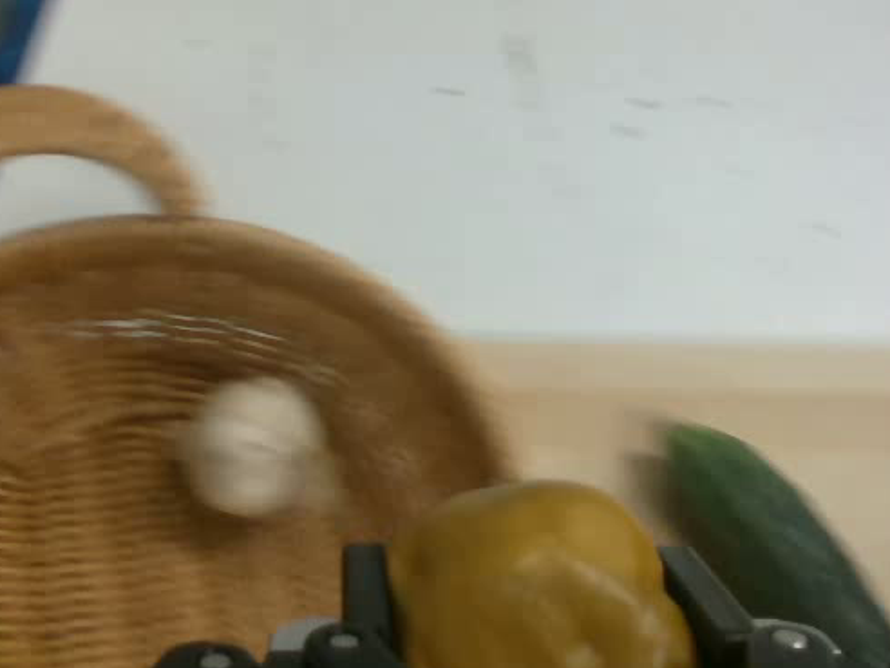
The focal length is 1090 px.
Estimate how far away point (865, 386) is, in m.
0.424
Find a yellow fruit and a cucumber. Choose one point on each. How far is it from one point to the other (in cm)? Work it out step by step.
Yellow fruit: at (538, 610), depth ≈ 14.9 cm
Cucumber: at (751, 524), depth ≈ 38.5 cm
Offset in the image plane ≈ 11.9 cm
Depth offset = 38.5 - 14.9 = 23.6 cm
Distance = √(offset in the image plane² + depth offset²) = √(11.9² + 23.6²) = 26.4 cm
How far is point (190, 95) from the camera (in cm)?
47.7
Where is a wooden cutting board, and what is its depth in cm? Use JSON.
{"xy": [581, 410], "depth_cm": 42.3}
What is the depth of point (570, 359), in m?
0.430
